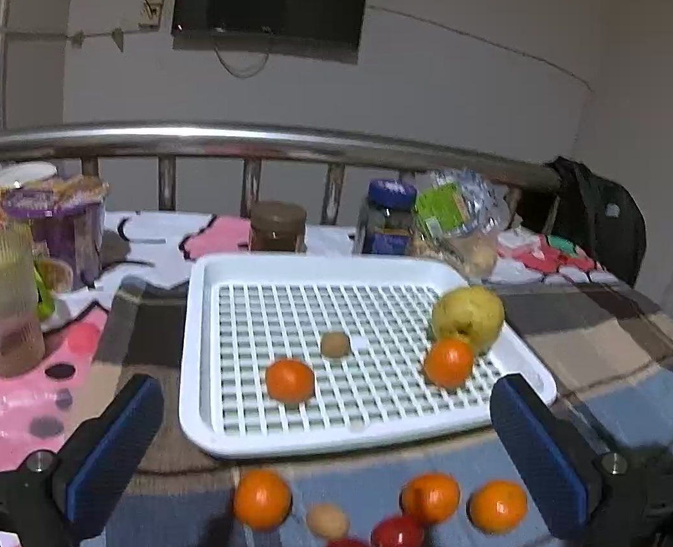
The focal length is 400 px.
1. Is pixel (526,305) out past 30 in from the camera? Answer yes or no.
no
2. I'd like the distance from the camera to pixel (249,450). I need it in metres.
Roughly 0.221 m.
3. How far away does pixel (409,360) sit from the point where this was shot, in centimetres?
It's 36.1 cm away.
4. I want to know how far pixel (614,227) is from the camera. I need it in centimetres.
Estimated at 80.0 cm.
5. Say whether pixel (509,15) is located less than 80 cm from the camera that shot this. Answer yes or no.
no
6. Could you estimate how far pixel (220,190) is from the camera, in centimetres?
166.3 cm, roughly.
